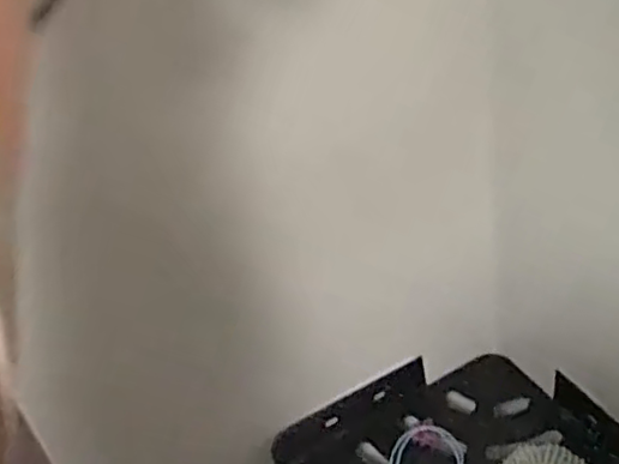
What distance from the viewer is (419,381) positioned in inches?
24.34

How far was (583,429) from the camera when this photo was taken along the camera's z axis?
55.2cm

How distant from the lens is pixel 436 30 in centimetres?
48.5

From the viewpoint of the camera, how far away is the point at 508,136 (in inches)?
19.68

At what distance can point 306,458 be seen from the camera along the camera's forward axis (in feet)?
1.914

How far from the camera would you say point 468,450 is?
566 mm

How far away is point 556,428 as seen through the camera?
1.851 feet

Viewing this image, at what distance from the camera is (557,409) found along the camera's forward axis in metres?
0.577
